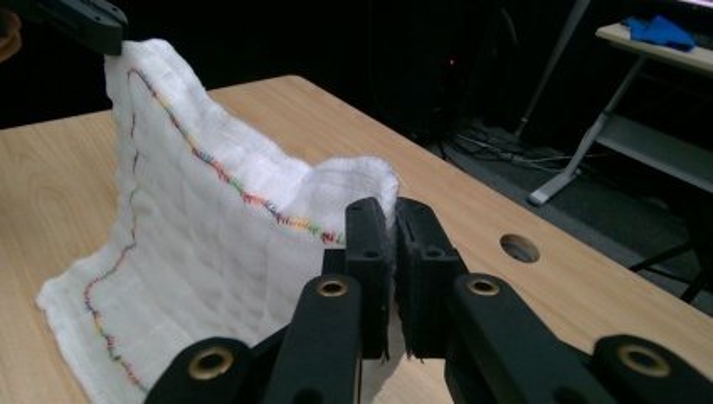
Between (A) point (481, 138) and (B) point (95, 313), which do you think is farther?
(A) point (481, 138)

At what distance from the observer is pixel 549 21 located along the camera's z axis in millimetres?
1870

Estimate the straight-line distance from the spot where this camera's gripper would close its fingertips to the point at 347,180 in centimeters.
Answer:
4.5

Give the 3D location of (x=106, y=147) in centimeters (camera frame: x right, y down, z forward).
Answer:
(-32.2, -7.0, 47.0)

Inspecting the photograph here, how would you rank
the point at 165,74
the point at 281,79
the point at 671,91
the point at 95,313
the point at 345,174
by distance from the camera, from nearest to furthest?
the point at 345,174
the point at 165,74
the point at 95,313
the point at 281,79
the point at 671,91

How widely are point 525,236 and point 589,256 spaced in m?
0.08

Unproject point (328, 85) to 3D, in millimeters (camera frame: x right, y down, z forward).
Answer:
(-104, -446, 1399)

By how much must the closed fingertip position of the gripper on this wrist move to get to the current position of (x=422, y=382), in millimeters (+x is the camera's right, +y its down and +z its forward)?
(47, 144, 189)

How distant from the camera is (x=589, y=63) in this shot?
1835 mm

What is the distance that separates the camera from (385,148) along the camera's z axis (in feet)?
1.92

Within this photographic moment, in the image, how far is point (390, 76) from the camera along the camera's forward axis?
58.57 inches

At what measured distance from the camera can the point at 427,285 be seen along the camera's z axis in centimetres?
7.7

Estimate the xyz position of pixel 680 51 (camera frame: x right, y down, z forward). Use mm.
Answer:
(1128, -523, 1265)

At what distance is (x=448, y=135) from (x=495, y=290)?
6.719 ft

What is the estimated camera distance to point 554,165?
2.04m

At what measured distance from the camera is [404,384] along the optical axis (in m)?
0.30

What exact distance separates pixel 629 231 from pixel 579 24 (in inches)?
40.36

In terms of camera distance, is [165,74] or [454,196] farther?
[454,196]

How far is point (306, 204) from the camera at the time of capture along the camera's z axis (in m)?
0.15

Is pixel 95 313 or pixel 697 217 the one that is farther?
pixel 697 217

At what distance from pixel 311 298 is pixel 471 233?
0.42 meters

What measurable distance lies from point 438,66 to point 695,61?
0.83m

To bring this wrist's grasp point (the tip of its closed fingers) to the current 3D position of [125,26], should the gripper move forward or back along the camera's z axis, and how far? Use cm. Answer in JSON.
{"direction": "forward", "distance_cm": 11.5}

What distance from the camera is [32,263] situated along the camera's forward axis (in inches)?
12.86

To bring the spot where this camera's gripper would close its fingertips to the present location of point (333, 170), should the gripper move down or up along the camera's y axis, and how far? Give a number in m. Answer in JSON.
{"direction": "up", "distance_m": 0.020}

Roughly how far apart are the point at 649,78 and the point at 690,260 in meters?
0.83

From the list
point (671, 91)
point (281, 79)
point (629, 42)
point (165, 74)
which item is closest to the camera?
point (165, 74)
